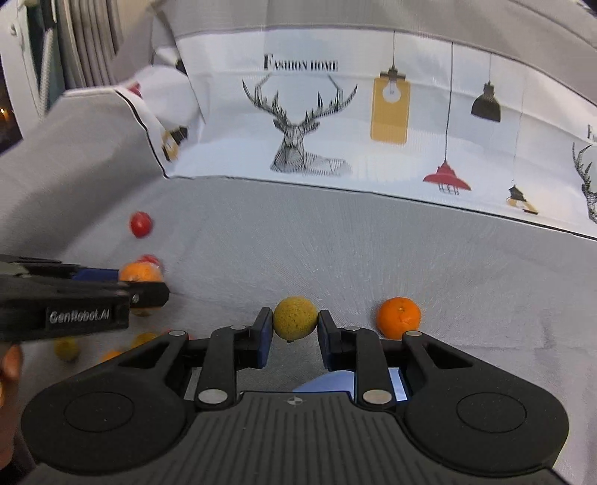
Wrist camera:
What distance is the speckled yellow-green fruit seen at (294, 317) from the camera at?
Answer:
13.1 centimetres
What distance is the point at (193, 88) from the camera at?
Answer:
41.9 centimetres
What distance is the point at (112, 94) from the camera at?
Answer:
29.4 centimetres
What distance is the bare orange seen at (398, 317) from the camera at?
Answer:
21.4 centimetres
What distance is the grey cloth-covered table seen at (373, 242) from the camera at?
Answer:
30.3 centimetres
